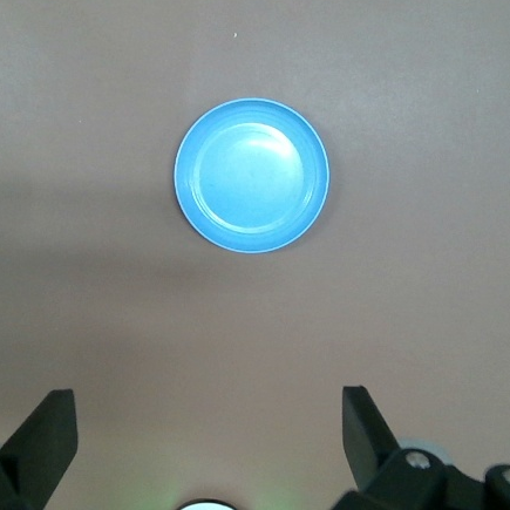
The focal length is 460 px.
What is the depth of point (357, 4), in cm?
55.5
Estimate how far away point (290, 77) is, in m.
0.575
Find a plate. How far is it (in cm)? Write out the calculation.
Location: (251, 176)
Opposite edges: (174, 175), (328, 175)
Span in pixels = 328 - 174 = 154 px
True span ~ 19.9 cm
Depth = focal length * true span / span in pixels = 460 * 19.9 / 154 = 59.4 cm
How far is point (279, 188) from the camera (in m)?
0.598
